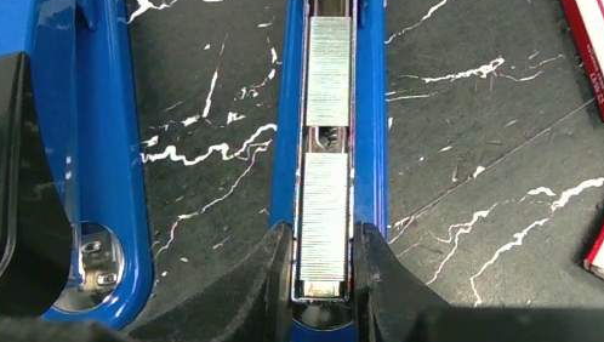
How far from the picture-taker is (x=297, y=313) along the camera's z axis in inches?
5.37

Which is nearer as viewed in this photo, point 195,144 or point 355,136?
point 355,136

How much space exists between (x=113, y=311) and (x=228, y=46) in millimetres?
96

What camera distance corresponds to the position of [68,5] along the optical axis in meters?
0.172

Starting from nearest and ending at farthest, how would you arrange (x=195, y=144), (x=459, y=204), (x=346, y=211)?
(x=346, y=211) → (x=459, y=204) → (x=195, y=144)

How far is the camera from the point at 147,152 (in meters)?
0.186

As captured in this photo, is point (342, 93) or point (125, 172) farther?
point (125, 172)

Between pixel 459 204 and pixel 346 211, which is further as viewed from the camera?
pixel 459 204

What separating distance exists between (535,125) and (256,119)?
0.302 ft

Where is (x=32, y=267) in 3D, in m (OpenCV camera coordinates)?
(-0.063, 0.023, 0.129)

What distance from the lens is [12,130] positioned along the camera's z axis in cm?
13.3

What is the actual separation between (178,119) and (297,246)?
0.246 ft

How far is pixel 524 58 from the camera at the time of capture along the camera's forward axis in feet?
0.553

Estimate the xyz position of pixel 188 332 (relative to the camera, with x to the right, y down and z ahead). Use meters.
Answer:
(-0.015, 0.022, 0.072)

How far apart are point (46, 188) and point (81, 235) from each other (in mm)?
37

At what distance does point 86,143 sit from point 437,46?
12.2 cm

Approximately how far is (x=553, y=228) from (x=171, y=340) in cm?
12.6

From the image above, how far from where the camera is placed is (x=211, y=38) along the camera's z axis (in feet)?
0.632

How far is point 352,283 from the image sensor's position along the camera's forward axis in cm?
13.4

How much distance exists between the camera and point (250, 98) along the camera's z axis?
18.4 cm

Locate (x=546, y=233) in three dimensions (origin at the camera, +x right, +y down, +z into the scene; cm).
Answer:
(7.4, 1.9, 15.3)

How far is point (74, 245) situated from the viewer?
0.496ft

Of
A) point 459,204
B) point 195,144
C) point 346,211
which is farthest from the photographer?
point 195,144
